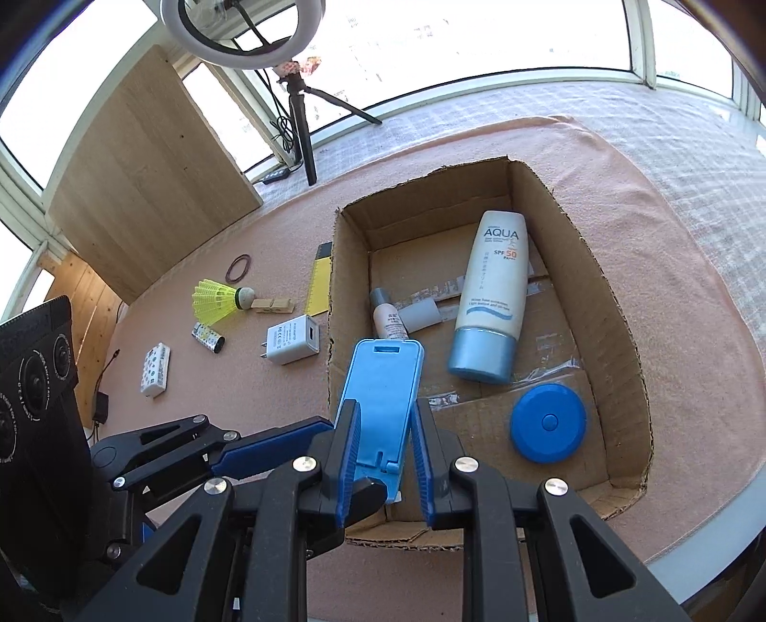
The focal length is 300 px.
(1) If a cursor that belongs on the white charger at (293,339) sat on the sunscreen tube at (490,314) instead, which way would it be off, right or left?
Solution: right
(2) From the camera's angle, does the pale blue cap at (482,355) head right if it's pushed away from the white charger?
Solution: yes
